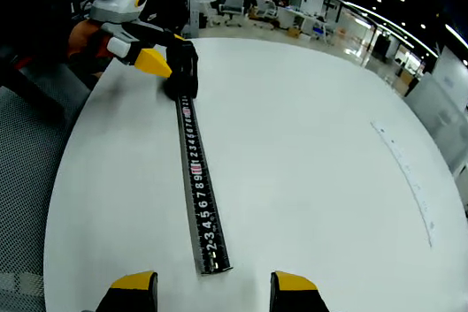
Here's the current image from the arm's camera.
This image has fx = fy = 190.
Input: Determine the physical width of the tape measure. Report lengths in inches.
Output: 1.0 inches.
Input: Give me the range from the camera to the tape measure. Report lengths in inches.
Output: 5.8 inches.
